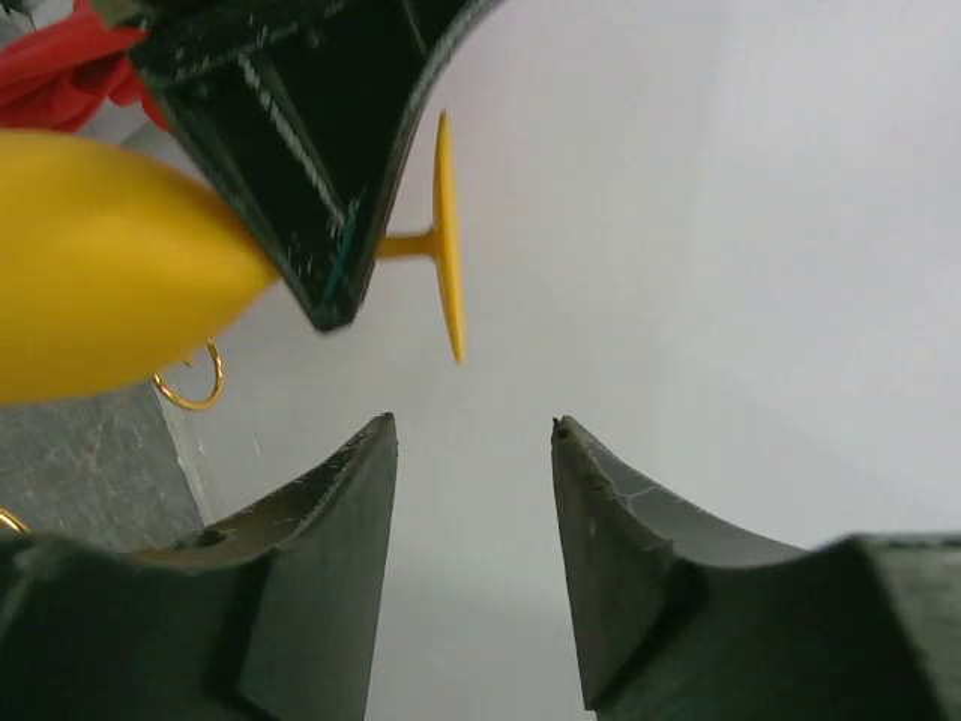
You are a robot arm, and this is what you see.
Compared with the jaws, the red cloth near (68, 66) is off to the left.
The approach-axis offset between the TCP and the red cloth near (68, 66) is 26.5 centimeters.
